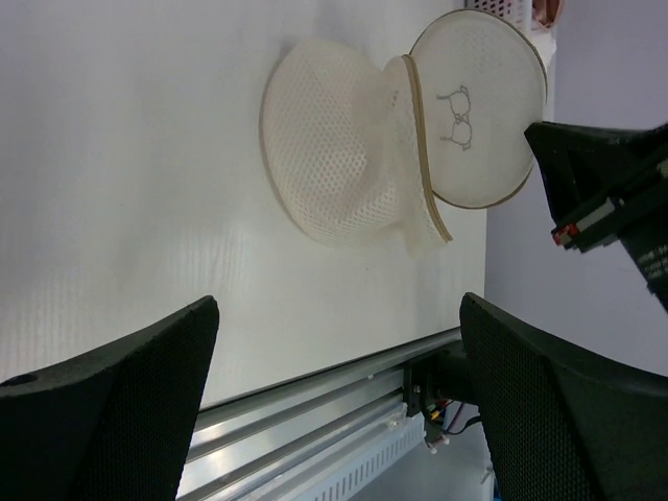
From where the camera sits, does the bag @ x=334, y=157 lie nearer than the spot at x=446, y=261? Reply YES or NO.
YES
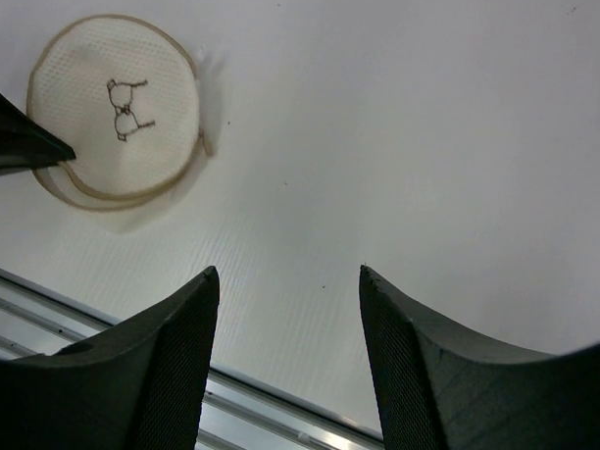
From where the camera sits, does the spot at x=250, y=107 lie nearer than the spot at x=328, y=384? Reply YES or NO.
NO
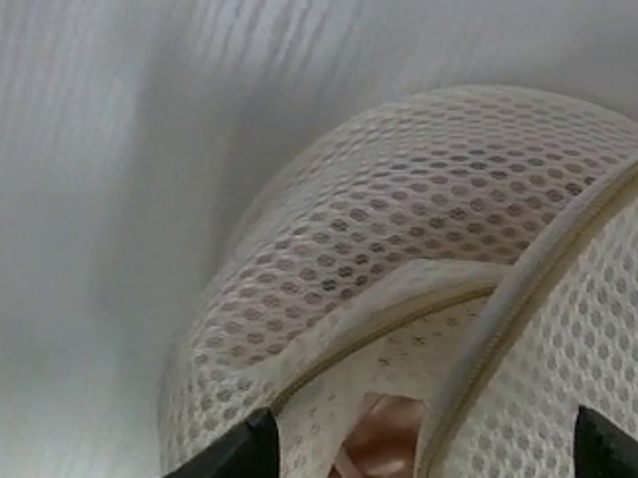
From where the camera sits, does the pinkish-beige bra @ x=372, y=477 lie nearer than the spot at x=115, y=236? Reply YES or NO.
YES
